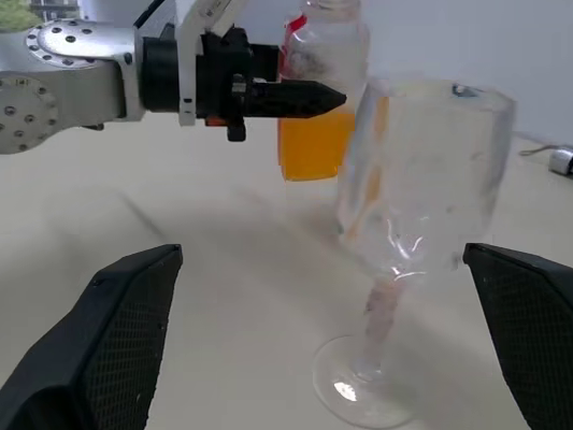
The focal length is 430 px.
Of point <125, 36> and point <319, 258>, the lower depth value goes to point <125, 36>.
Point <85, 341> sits 62 millimeters from the camera.
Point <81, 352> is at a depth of 60 millimeters.
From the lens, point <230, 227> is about 393 millimeters away.
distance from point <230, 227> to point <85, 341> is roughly 332 millimeters
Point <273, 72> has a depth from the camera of 343 millimeters.
